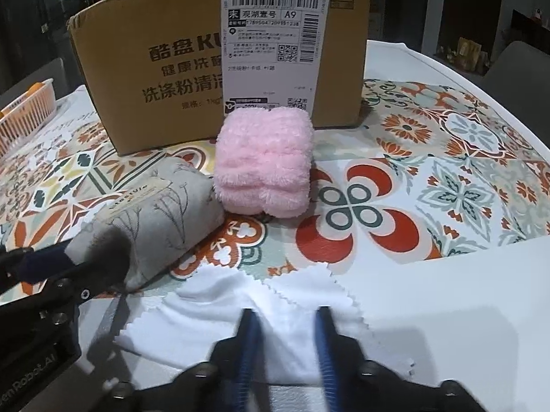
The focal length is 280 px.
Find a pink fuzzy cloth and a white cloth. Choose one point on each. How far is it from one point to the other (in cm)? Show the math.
Pink fuzzy cloth: at (263, 150), depth ≈ 13.5 cm
White cloth: at (178, 330), depth ≈ 12.6 cm
Difference in the image plane ≈ 9.8 cm
Depth difference = 13.5 - 12.6 = 0.9 cm
Total distance = √(difference in the image plane² + depth difference²) = √(9.8² + 0.9²) = 9.8 cm
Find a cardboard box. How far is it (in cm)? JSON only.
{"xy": [153, 35], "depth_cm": 14.3}
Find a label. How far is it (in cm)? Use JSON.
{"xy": [274, 11], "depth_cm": 14.3}
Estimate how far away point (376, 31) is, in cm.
248.4
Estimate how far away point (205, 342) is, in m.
0.122
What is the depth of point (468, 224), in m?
0.160
